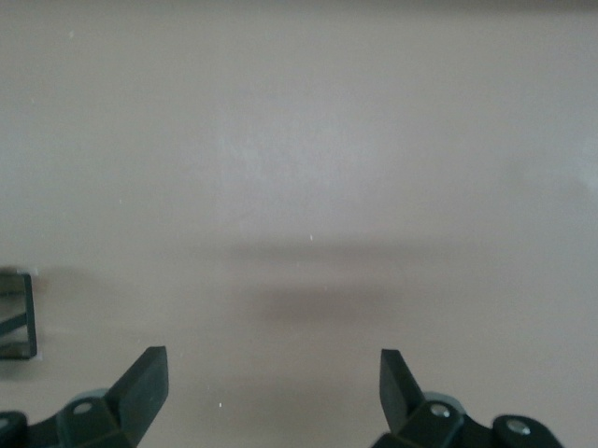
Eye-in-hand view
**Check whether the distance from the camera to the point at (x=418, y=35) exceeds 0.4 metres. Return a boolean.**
true

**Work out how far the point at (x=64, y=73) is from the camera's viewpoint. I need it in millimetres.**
Maybe 517 millimetres.

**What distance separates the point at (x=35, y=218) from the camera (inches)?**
Looks like 21.1 inches.

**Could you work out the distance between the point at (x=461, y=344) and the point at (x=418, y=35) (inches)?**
Looks like 18.3 inches.

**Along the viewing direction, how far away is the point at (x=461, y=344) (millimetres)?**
I'd say 552 millimetres.

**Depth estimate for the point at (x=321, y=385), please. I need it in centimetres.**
Roughly 55.9 centimetres.

